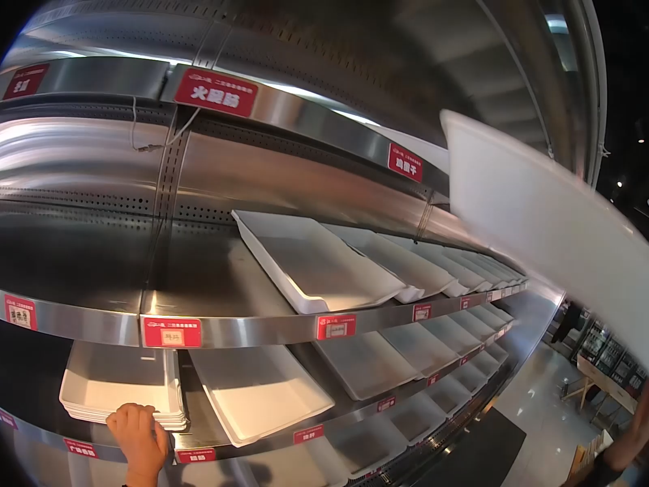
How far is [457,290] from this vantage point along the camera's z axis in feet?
2.184

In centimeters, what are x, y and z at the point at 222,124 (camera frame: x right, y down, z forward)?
(-27.4, -31.9, 57.6)

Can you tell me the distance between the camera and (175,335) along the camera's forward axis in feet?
0.858

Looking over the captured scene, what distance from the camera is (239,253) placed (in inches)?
22.40

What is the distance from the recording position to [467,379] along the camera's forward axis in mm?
1237

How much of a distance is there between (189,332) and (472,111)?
1.393 meters

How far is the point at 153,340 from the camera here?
0.796ft

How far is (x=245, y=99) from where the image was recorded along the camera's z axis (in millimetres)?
206

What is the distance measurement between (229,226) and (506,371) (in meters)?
2.066

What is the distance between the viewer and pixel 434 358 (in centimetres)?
82.5

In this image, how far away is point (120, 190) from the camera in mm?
483

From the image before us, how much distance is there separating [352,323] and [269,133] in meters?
0.547

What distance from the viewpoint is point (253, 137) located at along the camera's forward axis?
2.064 feet

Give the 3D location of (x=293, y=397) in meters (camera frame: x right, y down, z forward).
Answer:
(-0.078, 0.371, 0.519)

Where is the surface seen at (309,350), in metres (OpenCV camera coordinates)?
(-0.053, 0.354, 0.771)
